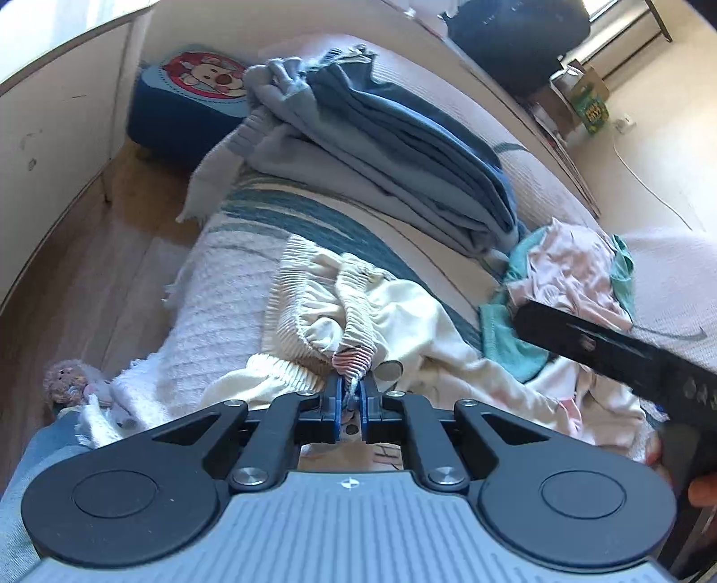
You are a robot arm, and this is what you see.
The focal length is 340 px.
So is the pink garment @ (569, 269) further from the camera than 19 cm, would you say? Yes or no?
yes
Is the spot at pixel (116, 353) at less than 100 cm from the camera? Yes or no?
yes
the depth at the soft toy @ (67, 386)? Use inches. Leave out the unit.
12.8
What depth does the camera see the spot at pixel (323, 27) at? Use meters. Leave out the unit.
0.543
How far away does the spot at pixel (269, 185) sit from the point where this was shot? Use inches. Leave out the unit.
10.9
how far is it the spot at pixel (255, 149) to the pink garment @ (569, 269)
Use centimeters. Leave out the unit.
47.4
